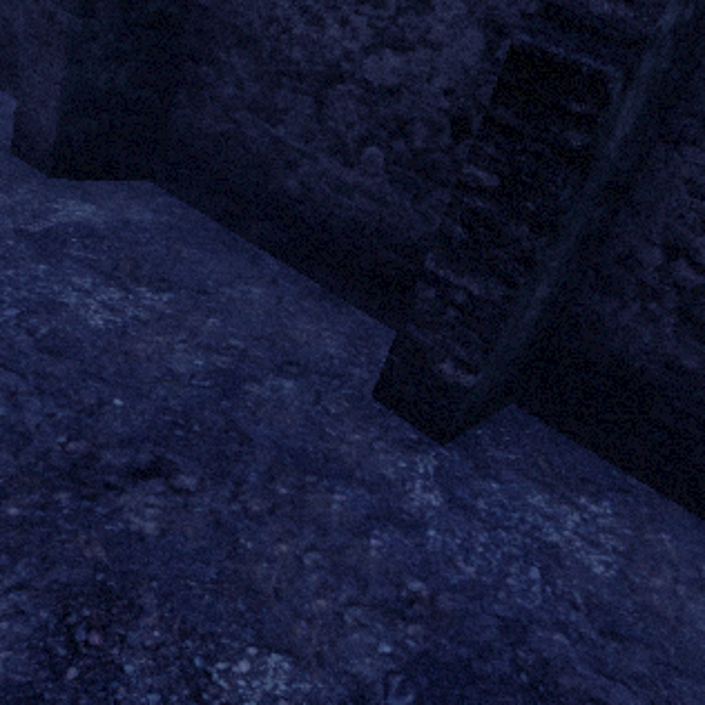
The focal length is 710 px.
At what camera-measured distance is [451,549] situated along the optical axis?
11.9 feet

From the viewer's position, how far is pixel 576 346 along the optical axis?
5183mm

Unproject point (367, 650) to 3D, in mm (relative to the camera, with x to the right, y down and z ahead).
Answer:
(57, 1232, 2843)

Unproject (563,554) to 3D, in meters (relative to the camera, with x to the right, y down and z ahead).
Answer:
(1.18, 1.15, 3.94)

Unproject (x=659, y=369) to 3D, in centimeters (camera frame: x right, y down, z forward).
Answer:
(208, 14, 490)

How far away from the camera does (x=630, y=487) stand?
4.95 meters

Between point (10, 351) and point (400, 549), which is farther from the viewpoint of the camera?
point (10, 351)

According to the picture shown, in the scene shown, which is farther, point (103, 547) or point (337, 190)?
point (337, 190)

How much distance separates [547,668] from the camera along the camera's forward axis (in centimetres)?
310

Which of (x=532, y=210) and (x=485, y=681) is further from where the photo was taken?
(x=532, y=210)

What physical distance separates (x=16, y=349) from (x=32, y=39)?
3.55m

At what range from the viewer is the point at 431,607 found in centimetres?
320

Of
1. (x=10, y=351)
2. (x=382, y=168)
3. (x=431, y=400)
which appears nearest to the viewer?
(x=10, y=351)

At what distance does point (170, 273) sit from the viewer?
18.1ft

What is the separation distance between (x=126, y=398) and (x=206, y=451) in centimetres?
57

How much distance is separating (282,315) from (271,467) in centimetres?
199

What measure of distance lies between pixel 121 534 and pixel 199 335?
6.61ft

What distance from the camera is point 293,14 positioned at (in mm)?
6056

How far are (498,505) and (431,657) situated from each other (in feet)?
4.58

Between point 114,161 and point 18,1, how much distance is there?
2.63 metres

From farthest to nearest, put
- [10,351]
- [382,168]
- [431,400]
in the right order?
[382,168] > [431,400] > [10,351]

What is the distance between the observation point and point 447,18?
5335 millimetres

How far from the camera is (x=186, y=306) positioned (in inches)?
200
